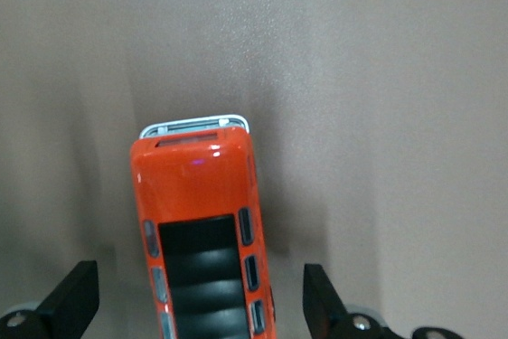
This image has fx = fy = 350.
### Is the fingertip distance to the bus @ (202, 242) shorter than 8 centimeters? Answer in JSON.
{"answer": true}

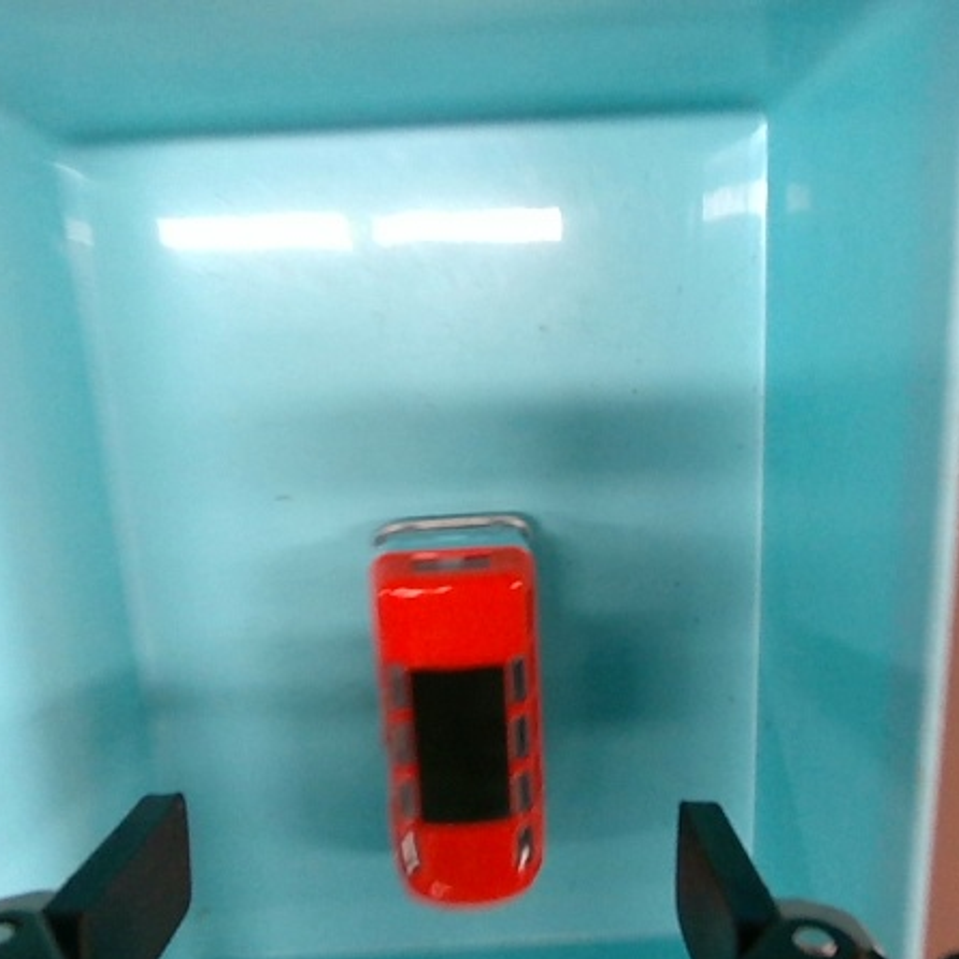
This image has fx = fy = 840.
### Is the fingertip distance to the bus @ (459, 721) shorter than 4.6 centimeters? Answer in JSON.
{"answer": false}

